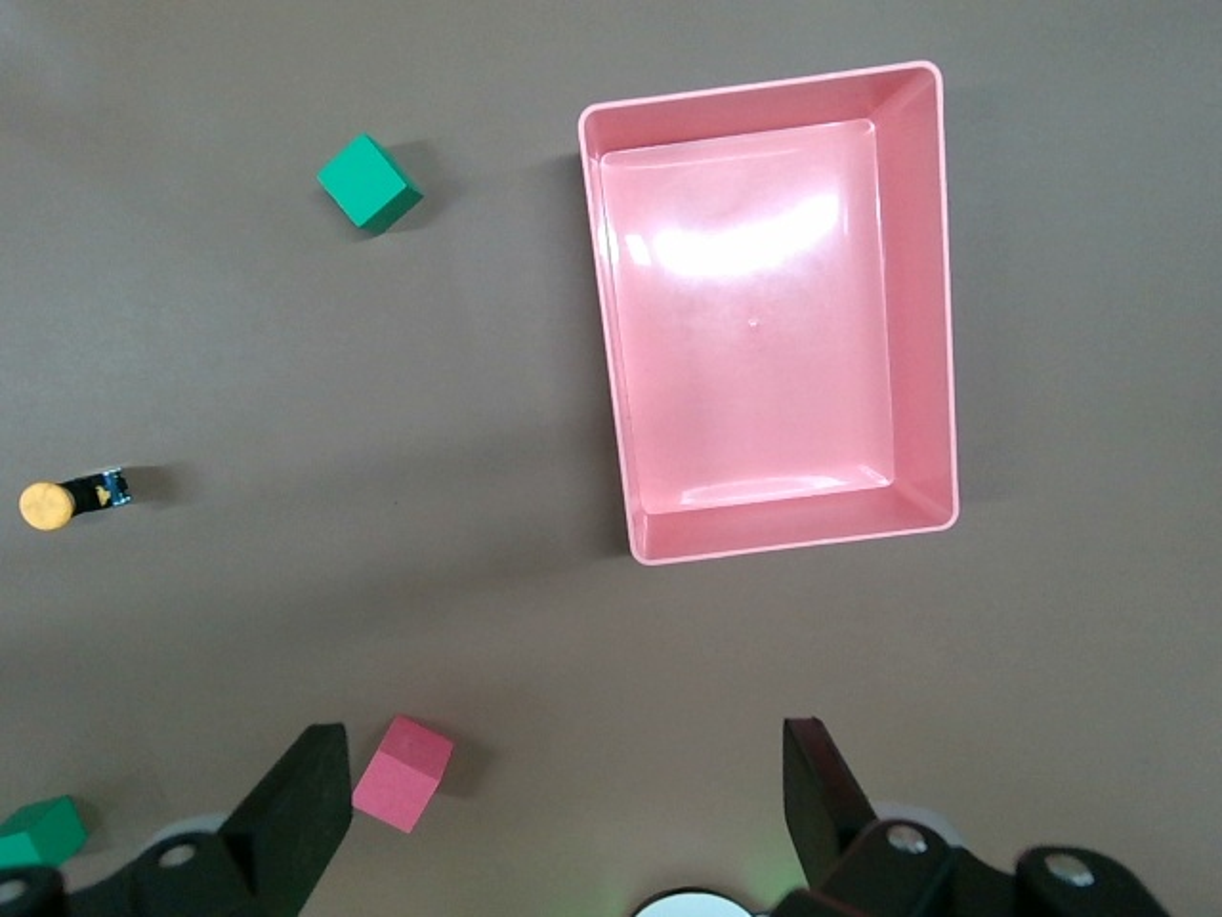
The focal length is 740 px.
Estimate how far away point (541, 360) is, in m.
0.617
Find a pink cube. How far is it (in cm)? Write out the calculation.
Pixel: (405, 772)
Edges: (373, 757), (435, 791)
Size in the image = √((435 − 373)² + (791 − 757)²) = 71 px
True size ≈ 6.0 cm
Depth = focal length × true size ÷ size in the image = 740 × 6.0 ÷ 71 = 62.5 cm
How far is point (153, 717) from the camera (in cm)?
69.0
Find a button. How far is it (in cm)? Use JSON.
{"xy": [63, 501], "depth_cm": 55.6}
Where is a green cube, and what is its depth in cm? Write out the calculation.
Pixel: (367, 182)
Edges: (342, 209), (395, 163)
Size in the image = √((395 − 342)² + (209 − 163)²) = 70 px
True size ≈ 5.3 cm
Depth = focal length × true size ÷ size in the image = 740 × 5.3 ÷ 70 = 56.0 cm
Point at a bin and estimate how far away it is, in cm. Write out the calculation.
Pixel: (917, 287)
Edges: (757, 86), (814, 545)
Size in the image = √((814 − 757)² + (545 − 86)²) = 463 px
True size ≈ 32.8 cm
Depth = focal length × true size ÷ size in the image = 740 × 32.8 ÷ 463 = 52.4 cm
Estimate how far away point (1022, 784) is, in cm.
69.5
